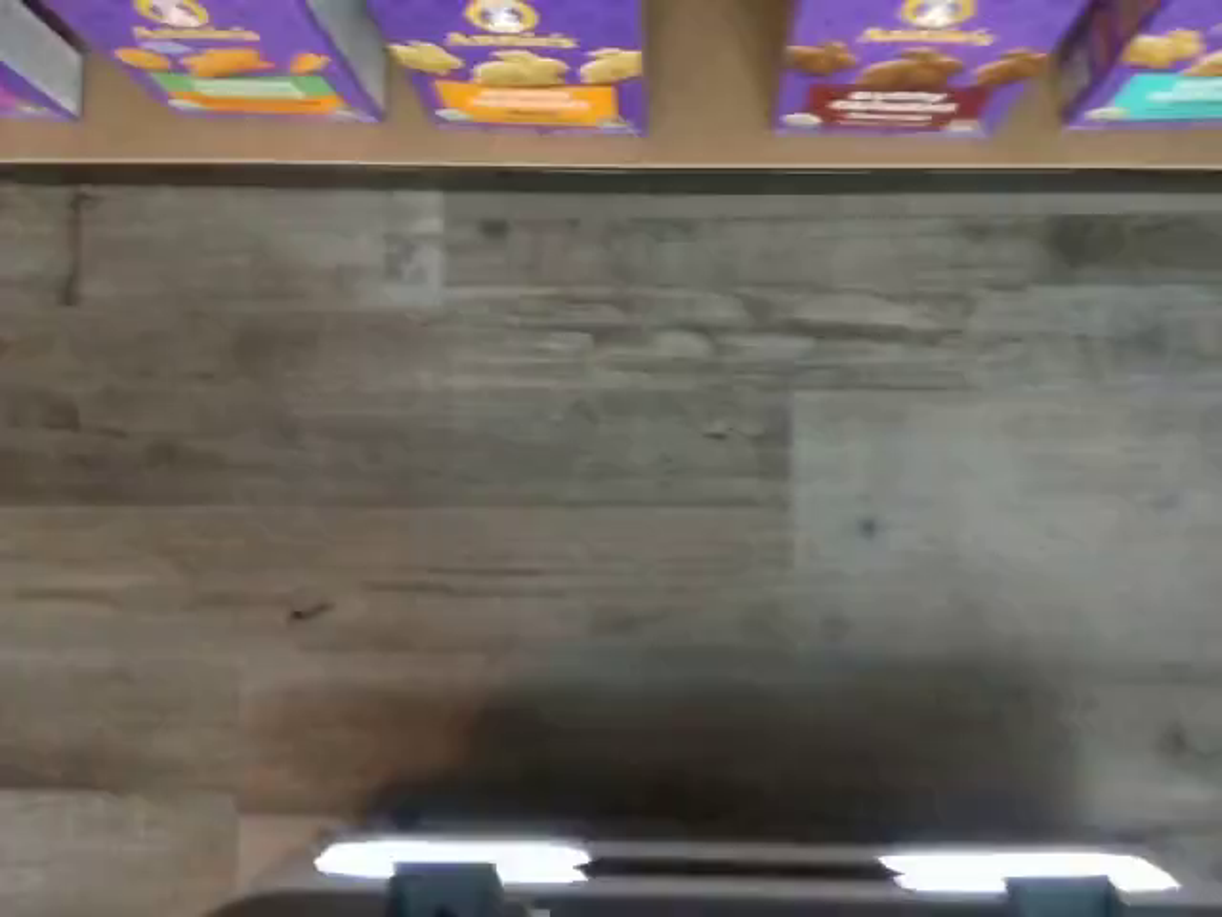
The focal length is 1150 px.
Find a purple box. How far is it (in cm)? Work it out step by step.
Pixel: (545, 65)
Opposite edges: (403, 66), (642, 66)
Span in the image = 642 − 403 = 239 px
True span ≈ 13.6 cm
Distance from the camera = focal length × true span / span in the image = 1150 × 13.6 / 239 = 65.4 cm
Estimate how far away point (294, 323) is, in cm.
82.5
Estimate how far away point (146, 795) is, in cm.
80.7
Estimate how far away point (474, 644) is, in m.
0.804
